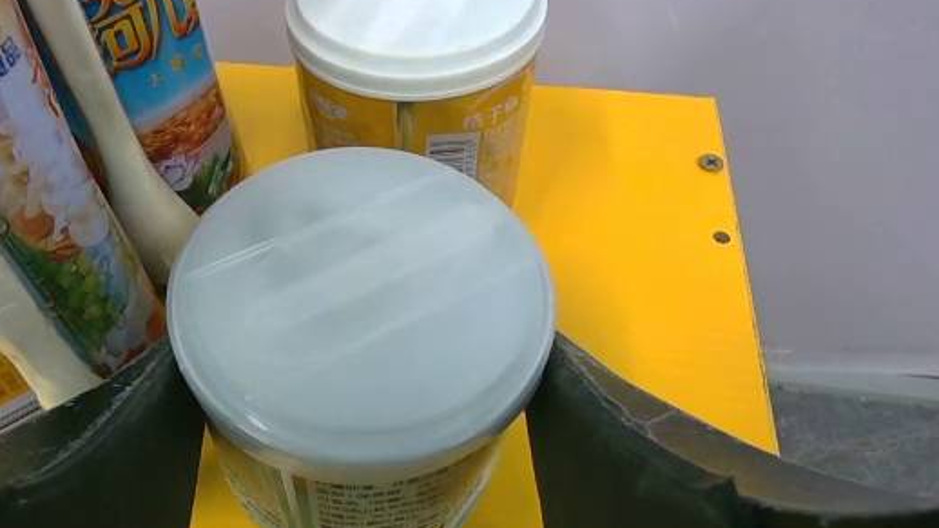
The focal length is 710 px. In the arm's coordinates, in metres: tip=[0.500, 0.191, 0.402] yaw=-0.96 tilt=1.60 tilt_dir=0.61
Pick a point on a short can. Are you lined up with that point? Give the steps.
Short can: at (361, 336)
Where the gripper would land, going straight down: (366, 345)
Gap right in the picture ≈ 0.001 m
Gap up in the picture ≈ -0.018 m
Picture right, in the arm's axes = (cos(yaw), sin(yaw)) = (cos(-0.96), sin(-0.96)) = (0.574, -0.819)
Picture up, in the arm's axes = (-sin(yaw), cos(yaw)) = (0.819, 0.574)
Move = gap right * picture right + gap up * picture up = 0.001 * (0.574, -0.819) + (-0.018) * (0.819, 0.574) = (-0.014, -0.011) m
New position = tip + move = (0.500, 0.191) + (-0.014, -0.011) = (0.486, 0.180) m
Length of the move = sqrt((-0.014)^2 + (-0.011)^2) = 0.018 m
Lined up (within 0.02 m)? 0.018 < 0.02, so yes
